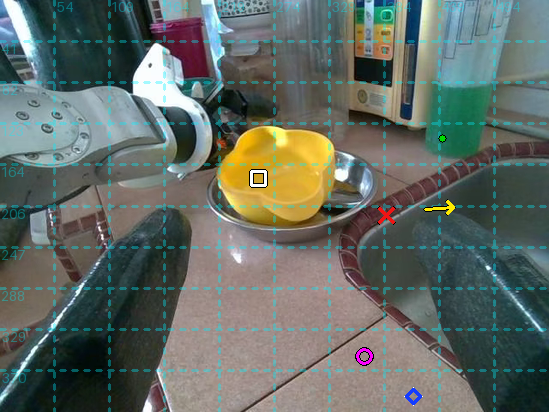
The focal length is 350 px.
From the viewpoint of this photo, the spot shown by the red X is 33.9 cm away.
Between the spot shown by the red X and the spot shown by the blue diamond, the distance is 18.4 cm.
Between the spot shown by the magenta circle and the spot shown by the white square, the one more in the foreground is the spot shown by the magenta circle.
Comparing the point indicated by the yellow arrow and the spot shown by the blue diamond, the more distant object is the point indicated by the yellow arrow.
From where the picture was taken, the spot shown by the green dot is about 39.9 cm away.
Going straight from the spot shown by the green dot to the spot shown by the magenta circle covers 29.2 cm.
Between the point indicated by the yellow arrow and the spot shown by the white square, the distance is 22.9 cm.
